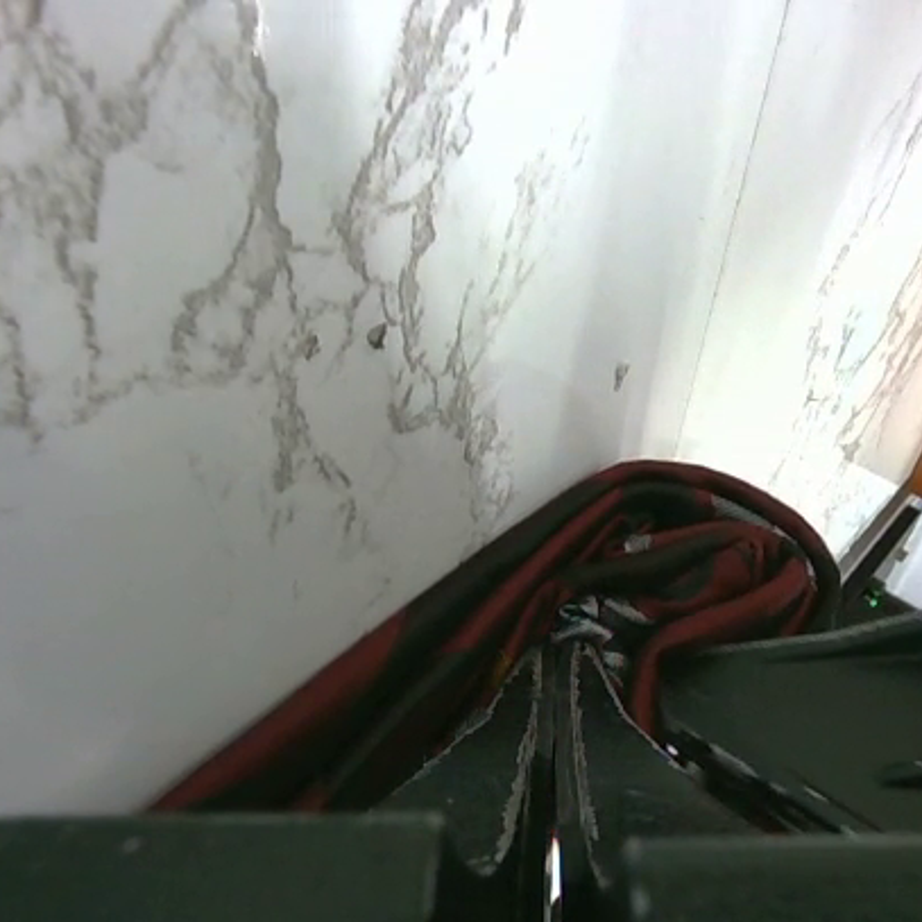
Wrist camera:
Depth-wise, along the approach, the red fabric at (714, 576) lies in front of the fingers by 11 mm.
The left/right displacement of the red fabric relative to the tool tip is 27 mm right.
